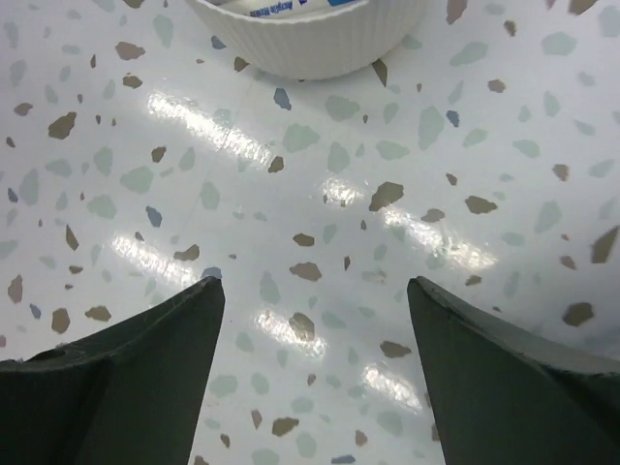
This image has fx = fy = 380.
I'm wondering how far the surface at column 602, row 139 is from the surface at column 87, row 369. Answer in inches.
11.0 in
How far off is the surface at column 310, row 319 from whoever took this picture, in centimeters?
25.4 cm
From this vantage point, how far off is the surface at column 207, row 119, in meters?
0.253 m
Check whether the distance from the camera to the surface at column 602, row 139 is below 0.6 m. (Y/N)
Y
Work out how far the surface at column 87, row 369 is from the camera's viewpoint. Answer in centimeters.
6.2 cm
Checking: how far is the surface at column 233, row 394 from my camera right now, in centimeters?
26.2 cm
